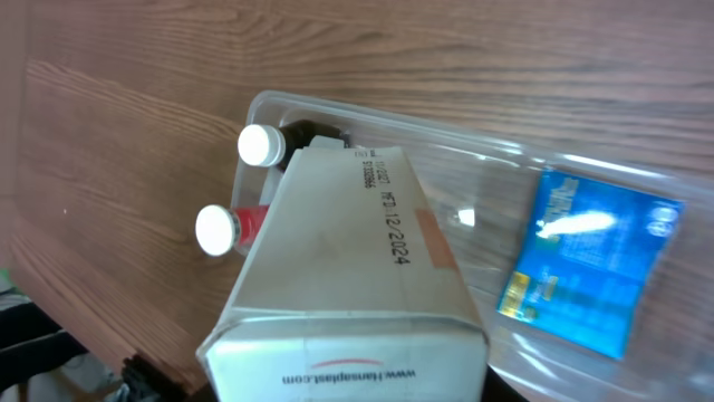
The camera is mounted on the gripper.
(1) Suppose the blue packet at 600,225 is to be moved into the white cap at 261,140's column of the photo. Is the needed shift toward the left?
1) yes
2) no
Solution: 1
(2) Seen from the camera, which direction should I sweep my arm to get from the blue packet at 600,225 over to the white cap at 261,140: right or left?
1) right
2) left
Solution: 2
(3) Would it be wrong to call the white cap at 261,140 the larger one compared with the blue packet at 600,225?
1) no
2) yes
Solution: 2
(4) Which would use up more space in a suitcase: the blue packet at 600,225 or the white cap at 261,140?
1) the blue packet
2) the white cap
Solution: 1
